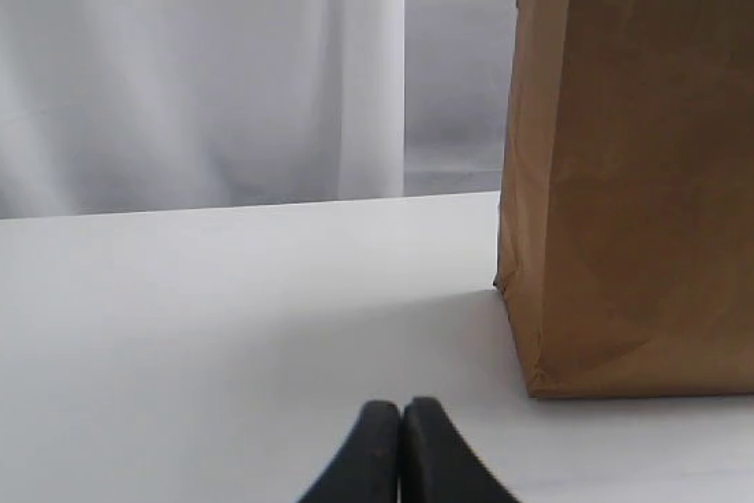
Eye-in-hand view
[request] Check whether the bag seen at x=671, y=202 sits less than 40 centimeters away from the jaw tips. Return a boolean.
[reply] true
